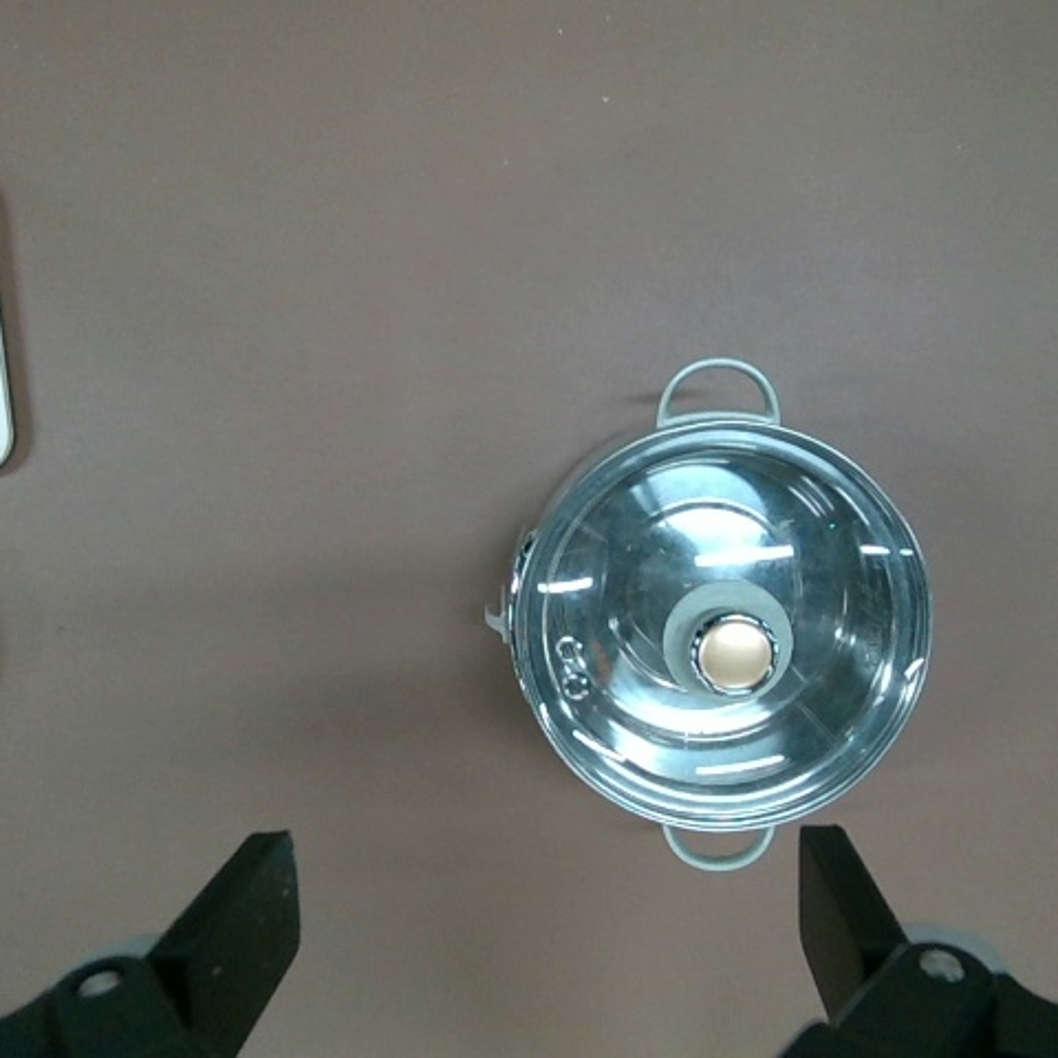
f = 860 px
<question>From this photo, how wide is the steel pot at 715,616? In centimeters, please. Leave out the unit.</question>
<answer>25.2</answer>
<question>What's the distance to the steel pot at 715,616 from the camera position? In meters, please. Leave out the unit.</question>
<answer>0.450</answer>
